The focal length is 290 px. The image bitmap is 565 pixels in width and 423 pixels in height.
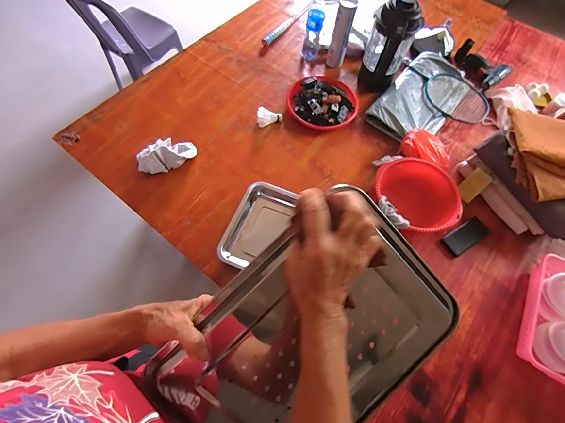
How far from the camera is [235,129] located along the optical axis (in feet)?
3.281

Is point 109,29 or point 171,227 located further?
point 109,29

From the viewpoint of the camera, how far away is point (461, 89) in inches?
43.38

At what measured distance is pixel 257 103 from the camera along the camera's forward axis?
1.055 meters

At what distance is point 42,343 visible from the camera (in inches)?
12.89

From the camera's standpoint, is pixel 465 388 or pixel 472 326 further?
pixel 472 326

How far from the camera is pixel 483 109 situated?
42.05 inches

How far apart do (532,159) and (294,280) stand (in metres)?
0.842

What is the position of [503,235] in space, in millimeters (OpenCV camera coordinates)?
(659, 73, 864)

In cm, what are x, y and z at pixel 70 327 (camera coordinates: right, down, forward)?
(-24.9, 13.7, 34.0)

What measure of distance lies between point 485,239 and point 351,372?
2.362 ft

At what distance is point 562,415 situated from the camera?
0.685 metres

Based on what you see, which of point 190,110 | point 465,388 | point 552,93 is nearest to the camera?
point 465,388

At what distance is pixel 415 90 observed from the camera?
1071 mm

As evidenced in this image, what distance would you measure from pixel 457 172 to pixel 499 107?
352 mm

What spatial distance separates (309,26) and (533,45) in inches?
41.23

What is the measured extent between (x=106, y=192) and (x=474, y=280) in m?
1.678

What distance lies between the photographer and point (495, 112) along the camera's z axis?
1073 millimetres

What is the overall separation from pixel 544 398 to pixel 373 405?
0.629 meters

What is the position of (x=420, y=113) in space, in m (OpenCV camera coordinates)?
(0.494, -0.351, 1.039)

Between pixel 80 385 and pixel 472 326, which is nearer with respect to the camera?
pixel 80 385

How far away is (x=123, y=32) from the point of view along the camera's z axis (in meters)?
1.303

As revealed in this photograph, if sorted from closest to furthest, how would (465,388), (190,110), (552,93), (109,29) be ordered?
(465,388), (190,110), (552,93), (109,29)
